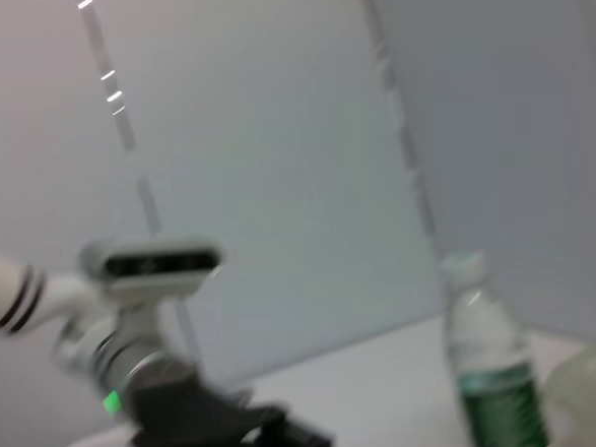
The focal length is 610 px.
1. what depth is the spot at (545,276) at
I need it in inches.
Roughly 29.0 in from the viewpoint.
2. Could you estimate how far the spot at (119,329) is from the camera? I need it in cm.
Estimated at 44.1 cm.
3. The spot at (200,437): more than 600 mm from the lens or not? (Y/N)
N
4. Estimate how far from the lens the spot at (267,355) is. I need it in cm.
Estimated at 89.7 cm.
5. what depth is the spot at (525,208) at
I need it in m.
Estimated at 0.734 m.
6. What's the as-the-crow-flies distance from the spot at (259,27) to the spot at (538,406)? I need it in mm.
The distance is about 646 mm.
